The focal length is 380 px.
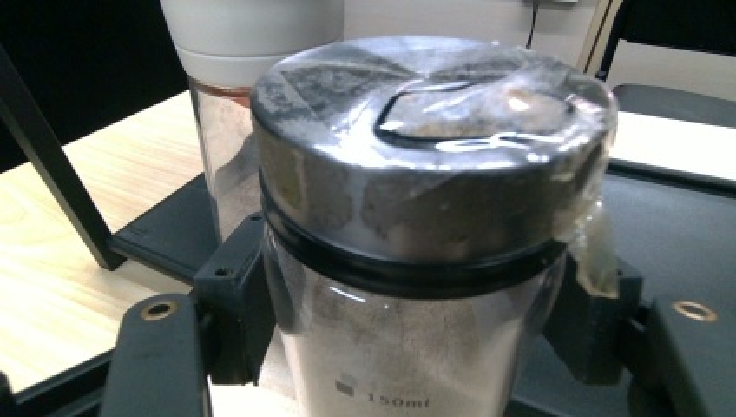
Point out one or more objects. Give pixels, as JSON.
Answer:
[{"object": "metal-lidded glass spice jar", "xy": [417, 216]}]

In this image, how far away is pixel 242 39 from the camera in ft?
0.376

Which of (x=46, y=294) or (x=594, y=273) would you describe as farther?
(x=46, y=294)

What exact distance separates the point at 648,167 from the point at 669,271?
103 mm

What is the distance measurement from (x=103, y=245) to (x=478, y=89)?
0.217m

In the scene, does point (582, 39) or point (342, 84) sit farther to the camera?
point (582, 39)

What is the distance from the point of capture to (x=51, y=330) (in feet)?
0.600

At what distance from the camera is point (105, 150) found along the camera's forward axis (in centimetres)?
32.4

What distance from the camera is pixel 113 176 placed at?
0.957 ft

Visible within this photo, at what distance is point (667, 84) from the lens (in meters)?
1.299

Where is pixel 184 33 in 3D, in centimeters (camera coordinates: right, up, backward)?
(-5.7, 5.5, -11.8)

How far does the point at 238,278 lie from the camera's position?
0.239 feet

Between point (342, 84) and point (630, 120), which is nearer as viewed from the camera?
point (342, 84)

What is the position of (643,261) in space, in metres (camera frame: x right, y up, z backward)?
(0.158, -0.029, -0.215)

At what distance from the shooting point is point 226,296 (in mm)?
71

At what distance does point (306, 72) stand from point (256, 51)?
0.055 m

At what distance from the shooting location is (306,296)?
6.6 cm

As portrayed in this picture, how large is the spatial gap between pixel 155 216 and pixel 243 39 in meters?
0.156
